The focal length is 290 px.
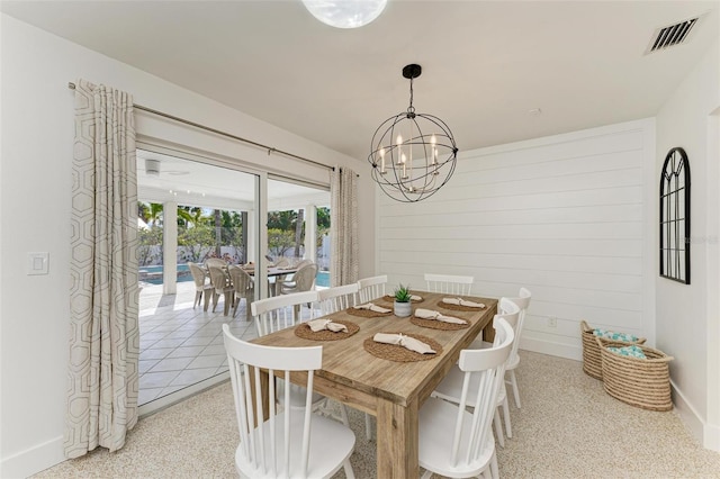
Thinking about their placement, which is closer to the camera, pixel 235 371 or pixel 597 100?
pixel 235 371

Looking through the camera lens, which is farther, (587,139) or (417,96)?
(587,139)

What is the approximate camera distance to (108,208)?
1858 millimetres

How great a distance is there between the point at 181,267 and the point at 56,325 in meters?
0.92

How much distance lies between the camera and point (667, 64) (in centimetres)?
202

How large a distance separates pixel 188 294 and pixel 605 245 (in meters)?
4.27

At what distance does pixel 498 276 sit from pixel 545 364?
107 cm

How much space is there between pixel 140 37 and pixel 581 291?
4.43 meters

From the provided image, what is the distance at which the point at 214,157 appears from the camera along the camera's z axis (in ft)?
8.62

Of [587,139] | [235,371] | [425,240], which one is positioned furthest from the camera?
[425,240]

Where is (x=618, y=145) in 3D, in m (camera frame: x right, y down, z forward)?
(2.69, -0.98, 3.02)

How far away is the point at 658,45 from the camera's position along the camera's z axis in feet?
5.97

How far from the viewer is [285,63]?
2.01 m

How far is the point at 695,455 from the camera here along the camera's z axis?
1776 millimetres

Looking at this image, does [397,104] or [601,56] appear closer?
[601,56]

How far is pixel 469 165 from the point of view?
388 cm

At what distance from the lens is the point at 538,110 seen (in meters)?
2.71

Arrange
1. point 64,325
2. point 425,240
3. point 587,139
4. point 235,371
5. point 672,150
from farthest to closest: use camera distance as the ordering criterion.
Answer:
point 425,240, point 587,139, point 672,150, point 64,325, point 235,371

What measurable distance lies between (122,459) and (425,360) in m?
1.96

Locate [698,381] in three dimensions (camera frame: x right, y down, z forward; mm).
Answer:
(2328, 980, 1998)

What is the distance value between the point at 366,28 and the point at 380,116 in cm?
117

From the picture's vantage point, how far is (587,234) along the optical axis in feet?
10.4

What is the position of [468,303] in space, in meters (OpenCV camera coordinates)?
(0.90, 0.53, 2.40)
